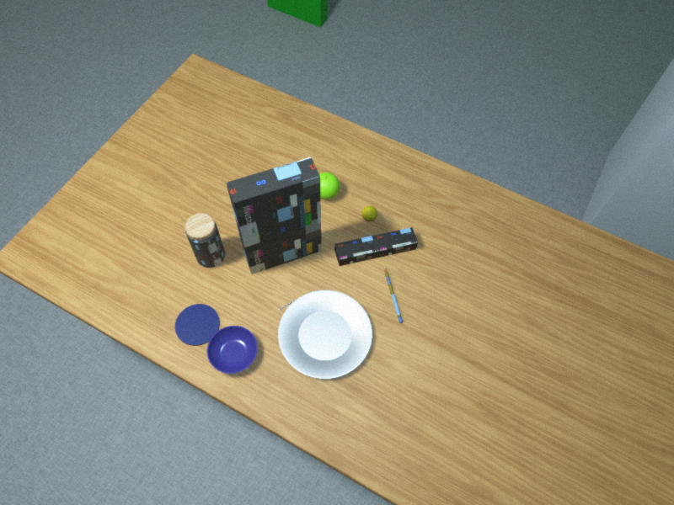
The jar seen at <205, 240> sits 4.2 feet from the camera.
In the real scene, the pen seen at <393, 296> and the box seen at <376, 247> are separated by 0.4 feet, point to point.
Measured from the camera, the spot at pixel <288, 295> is 4.4 feet away.
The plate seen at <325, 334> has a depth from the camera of 4.2 feet.
